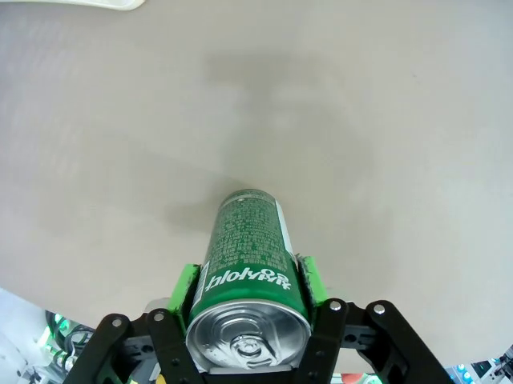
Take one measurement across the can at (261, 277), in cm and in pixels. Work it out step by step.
True size: about 4.2 cm
Edges: (198, 281), (298, 276)
Apparent size = sqrt((298 - 198)^2 + (281 - 276)^2) = 100 px
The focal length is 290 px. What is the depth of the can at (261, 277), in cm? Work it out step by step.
Depth = focal length * true size / apparent size = 290 * 4.2 / 100 = 12.2 cm
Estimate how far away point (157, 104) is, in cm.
19.7
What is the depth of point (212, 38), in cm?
18.1
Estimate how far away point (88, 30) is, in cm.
16.9
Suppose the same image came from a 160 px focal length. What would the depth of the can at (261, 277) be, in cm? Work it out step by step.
Depth = focal length * true size / apparent size = 160 * 4.2 / 100 = 6.7 cm
